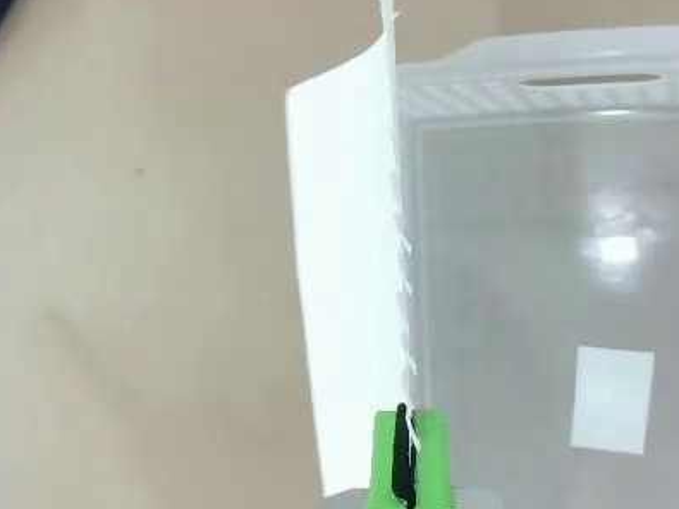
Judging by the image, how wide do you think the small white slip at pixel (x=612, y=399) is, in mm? About 35 millimeters.
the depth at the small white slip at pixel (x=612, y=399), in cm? Roughly 28.1 centimeters from the viewpoint.
